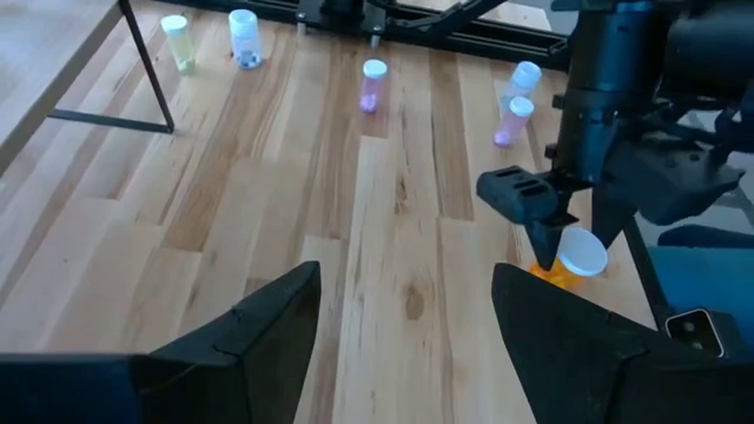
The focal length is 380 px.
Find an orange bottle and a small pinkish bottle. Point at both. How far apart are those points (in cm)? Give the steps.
Orange bottle: at (582, 252), depth ≈ 33.4 cm
Small pinkish bottle: at (375, 68), depth ≈ 43.2 cm
Gap in the image plane ≈ 27.1 cm
Depth gap = 43.2 - 33.4 = 9.8 cm
Distance = √(gap in the image plane² + depth gap²) = √(27.1² + 9.8²) = 28.8 cm
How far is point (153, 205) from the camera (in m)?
0.364
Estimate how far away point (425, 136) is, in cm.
46.9
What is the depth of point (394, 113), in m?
0.483
